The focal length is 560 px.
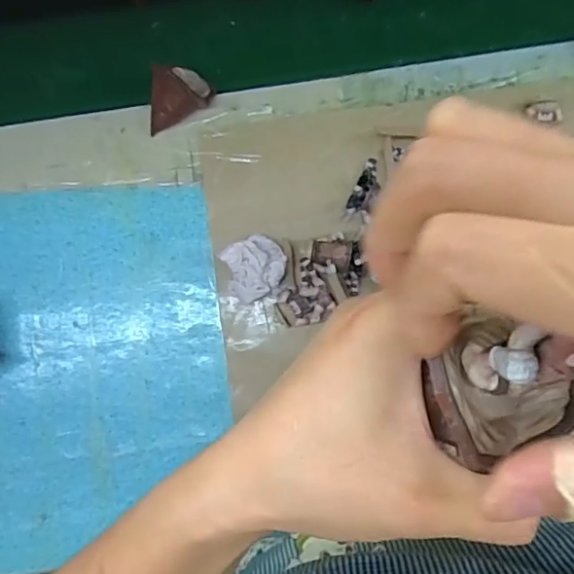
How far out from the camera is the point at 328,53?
0.575 meters

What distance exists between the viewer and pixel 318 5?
0.565 m

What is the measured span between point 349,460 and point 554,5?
0.572 metres

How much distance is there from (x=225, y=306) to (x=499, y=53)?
0.368 meters

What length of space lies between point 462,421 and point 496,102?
45.8 centimetres

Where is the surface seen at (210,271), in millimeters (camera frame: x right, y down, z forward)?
(-75, -15, 552)

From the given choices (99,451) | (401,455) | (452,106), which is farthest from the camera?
(99,451)

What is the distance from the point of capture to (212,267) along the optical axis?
55.2cm

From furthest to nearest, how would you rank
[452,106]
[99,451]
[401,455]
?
[99,451]
[401,455]
[452,106]

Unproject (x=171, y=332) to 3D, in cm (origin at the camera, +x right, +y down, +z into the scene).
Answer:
(-11.3, 4.4, 54.9)

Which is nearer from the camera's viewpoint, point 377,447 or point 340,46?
point 377,447

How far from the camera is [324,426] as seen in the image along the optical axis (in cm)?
17.7

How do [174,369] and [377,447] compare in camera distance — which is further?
[174,369]

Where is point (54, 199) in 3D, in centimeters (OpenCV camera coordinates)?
(-23.2, -8.7, 55.8)

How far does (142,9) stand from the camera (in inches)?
22.05

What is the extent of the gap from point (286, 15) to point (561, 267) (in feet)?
1.749

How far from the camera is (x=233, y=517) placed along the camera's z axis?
7.31 inches

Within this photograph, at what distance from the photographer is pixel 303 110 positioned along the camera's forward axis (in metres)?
0.553

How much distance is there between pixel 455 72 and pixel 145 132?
0.314 m

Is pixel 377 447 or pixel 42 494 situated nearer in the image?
pixel 377 447

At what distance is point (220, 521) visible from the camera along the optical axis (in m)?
0.186

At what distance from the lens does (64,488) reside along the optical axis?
0.548 metres

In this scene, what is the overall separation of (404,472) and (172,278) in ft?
1.362
